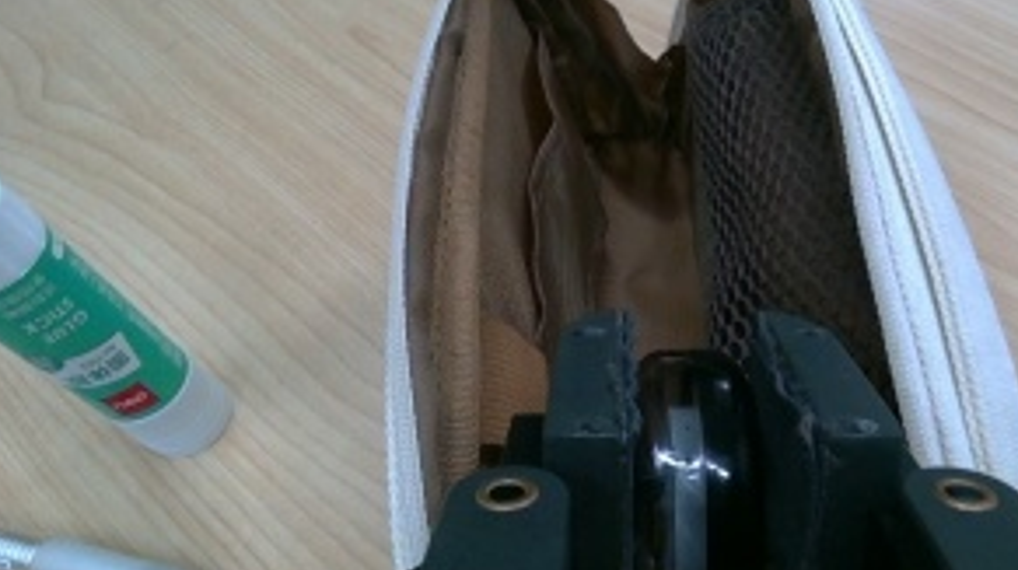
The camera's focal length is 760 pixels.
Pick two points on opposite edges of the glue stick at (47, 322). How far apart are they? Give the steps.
True size: about 2.3 cm
Endpoints: (25, 354), (86, 268)
Apparent size = sqrt((86 - 25)^2 + (354 - 268)^2) = 105 px
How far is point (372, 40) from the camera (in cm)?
31.9
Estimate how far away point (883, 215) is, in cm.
11.4
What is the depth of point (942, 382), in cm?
9.4
